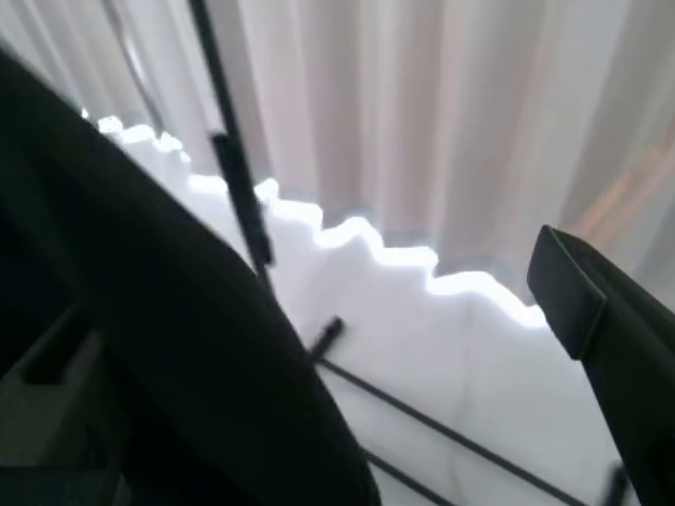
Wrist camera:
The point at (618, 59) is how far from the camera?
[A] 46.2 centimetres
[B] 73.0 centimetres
B
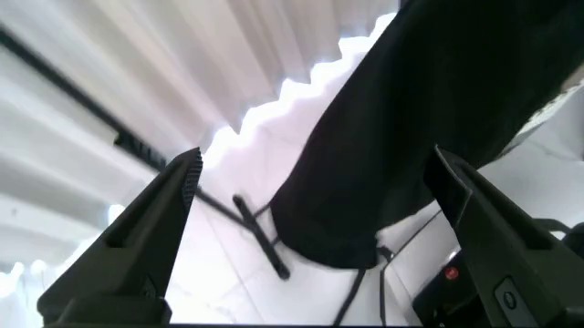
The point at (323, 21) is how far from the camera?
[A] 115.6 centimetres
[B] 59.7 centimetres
A
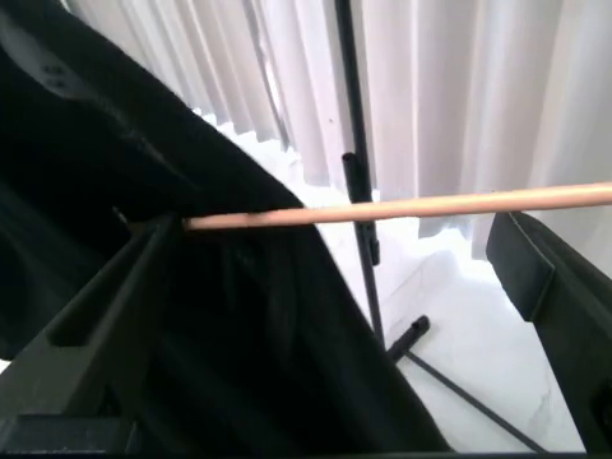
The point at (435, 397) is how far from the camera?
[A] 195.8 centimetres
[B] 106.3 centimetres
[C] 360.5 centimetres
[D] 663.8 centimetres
B
